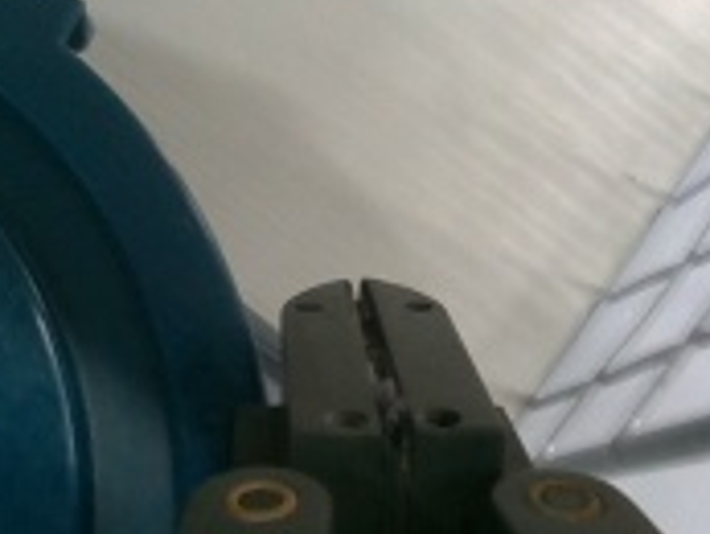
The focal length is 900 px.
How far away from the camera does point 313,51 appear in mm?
174

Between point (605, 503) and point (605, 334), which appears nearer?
point (605, 503)

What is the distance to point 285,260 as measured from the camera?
0.160 metres

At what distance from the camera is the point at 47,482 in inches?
3.57

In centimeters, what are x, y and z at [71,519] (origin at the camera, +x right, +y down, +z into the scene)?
(-3.0, 2.6, 9.0)

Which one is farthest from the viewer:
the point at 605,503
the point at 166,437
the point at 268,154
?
the point at 268,154

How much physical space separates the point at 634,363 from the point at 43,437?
118 millimetres

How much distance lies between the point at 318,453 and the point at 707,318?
0.409ft

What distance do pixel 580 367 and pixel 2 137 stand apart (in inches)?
4.37

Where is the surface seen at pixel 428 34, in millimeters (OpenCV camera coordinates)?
(14, -46, 180)

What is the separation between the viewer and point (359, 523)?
7.7 cm

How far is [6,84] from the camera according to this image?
0.338 ft

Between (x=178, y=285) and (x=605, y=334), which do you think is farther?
(x=605, y=334)

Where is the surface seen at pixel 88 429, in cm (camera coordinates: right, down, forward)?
(-2.9, 1.8, 9.4)

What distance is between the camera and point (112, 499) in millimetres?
92

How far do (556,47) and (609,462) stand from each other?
0.270 feet

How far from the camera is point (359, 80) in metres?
0.174

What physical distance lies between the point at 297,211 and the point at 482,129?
40mm

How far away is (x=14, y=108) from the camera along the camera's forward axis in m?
0.102

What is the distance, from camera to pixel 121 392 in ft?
0.314

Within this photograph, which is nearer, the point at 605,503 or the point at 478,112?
the point at 605,503

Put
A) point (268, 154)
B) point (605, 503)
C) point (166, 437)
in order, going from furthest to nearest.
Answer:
1. point (268, 154)
2. point (166, 437)
3. point (605, 503)

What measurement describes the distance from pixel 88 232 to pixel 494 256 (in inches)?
3.47
